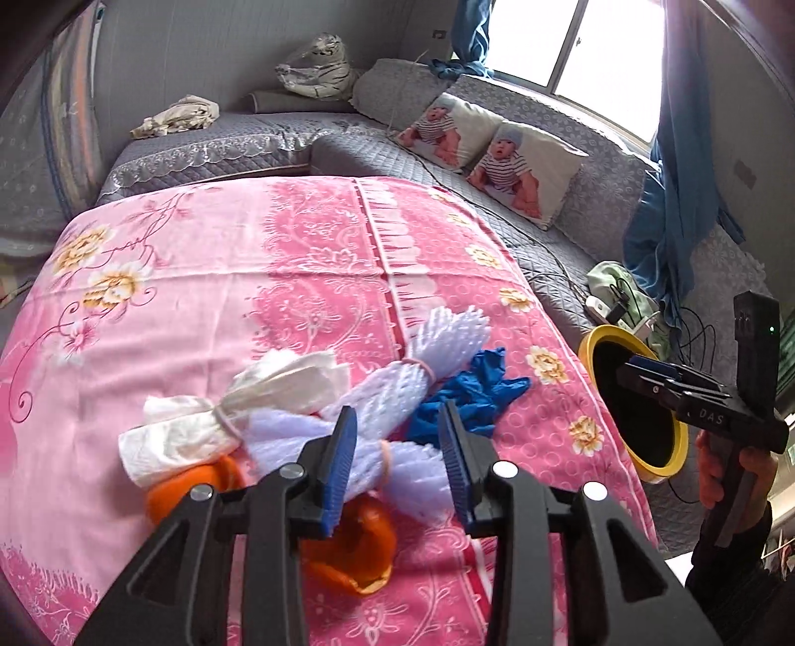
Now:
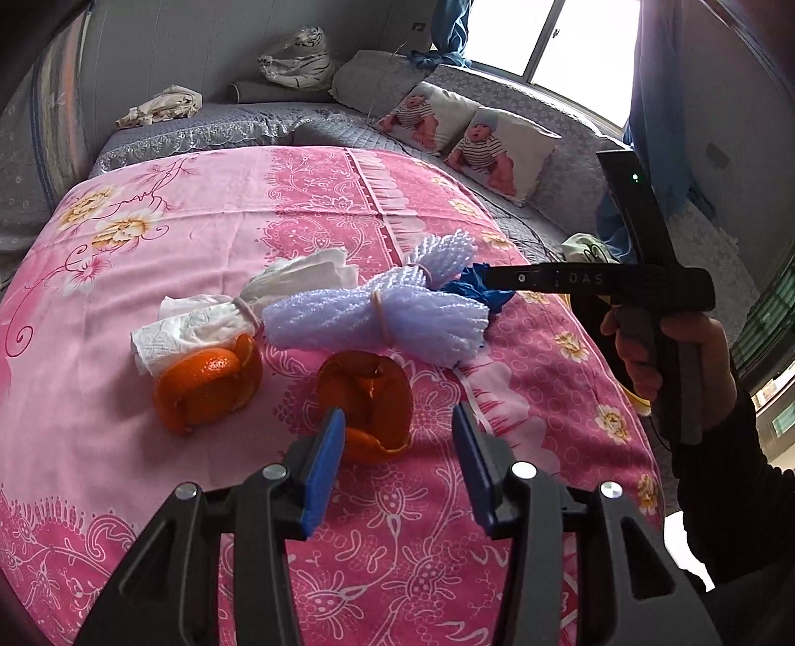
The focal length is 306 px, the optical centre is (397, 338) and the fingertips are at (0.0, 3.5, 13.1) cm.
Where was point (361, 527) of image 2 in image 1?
[341, 636]
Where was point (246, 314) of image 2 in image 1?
[226, 429]
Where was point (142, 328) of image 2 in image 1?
[128, 435]
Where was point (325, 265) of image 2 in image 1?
[311, 369]
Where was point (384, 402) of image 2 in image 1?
[365, 545]
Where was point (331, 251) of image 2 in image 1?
[318, 355]
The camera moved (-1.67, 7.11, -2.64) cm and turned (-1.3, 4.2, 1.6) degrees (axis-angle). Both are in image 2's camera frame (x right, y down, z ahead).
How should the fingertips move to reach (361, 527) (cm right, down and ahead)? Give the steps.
In image 1: (341, 636)
Lens distortion: too large to triangulate
Depth ≈ 13.8 cm
Right of the camera ≈ -1.9 cm
Down from the camera ≈ 10.0 cm
From the fingertips = (right, down, depth) - fingertips = (-1.9, 10.0, 13.8) - (0.0, 3.5, 13.1) = (-1.9, 6.5, 0.7) cm
Between the fingers? no
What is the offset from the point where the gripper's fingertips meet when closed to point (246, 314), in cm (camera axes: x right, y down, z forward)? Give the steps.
In image 1: (226, 429)
Lens distortion: too large to triangulate
Depth ≈ 18.1 cm
Right of the camera ≈ -9.8 cm
Down from the camera ≈ -1.5 cm
From the fingertips = (right, down, depth) - fingertips = (-9.8, -1.5, 18.1) - (0.0, 3.5, 13.1) = (-9.8, -5.0, 5.0) cm
Between the fingers? no
